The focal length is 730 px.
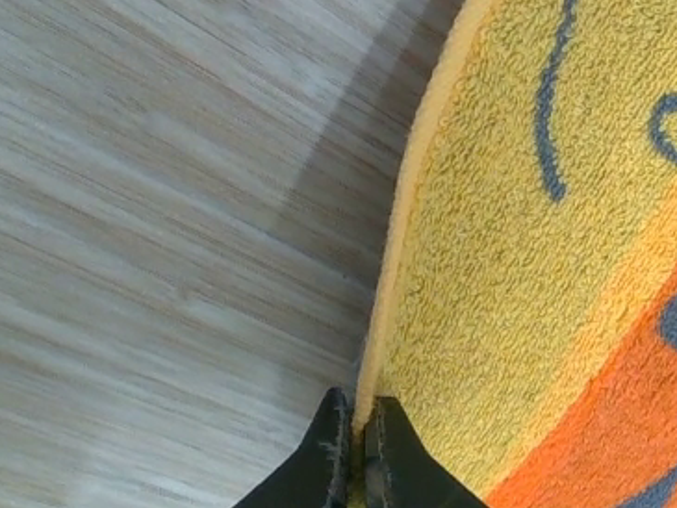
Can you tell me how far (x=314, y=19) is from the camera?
0.135m

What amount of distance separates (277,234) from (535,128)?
0.057m

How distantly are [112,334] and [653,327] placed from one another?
0.409 ft

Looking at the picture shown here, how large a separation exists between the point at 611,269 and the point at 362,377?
0.063 m

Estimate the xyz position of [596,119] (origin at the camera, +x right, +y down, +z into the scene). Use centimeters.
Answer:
(5.4, -2.8, 15.1)

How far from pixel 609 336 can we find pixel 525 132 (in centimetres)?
5.6

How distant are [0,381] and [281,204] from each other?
0.067m

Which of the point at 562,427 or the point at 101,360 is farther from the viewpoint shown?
the point at 562,427

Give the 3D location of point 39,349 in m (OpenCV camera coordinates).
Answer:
(-0.060, 0.019, 0.148)

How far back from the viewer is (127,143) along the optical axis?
137 mm

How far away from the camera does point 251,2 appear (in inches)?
5.21

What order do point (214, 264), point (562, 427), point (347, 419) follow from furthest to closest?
point (562, 427) → point (214, 264) → point (347, 419)

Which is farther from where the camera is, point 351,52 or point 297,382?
point 297,382

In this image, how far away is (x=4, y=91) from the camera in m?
0.130

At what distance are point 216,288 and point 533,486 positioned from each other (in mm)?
97

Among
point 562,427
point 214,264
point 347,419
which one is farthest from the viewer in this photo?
point 562,427

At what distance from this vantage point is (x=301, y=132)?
0.466ft

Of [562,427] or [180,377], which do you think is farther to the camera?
[562,427]

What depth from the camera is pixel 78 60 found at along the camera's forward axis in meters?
0.130

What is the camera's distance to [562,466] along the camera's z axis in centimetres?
18.1

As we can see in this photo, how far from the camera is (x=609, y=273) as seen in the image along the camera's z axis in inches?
6.47

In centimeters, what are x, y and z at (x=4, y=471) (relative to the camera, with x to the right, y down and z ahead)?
(-7.2, 4.7, 15.6)

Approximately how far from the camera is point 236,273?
150 millimetres
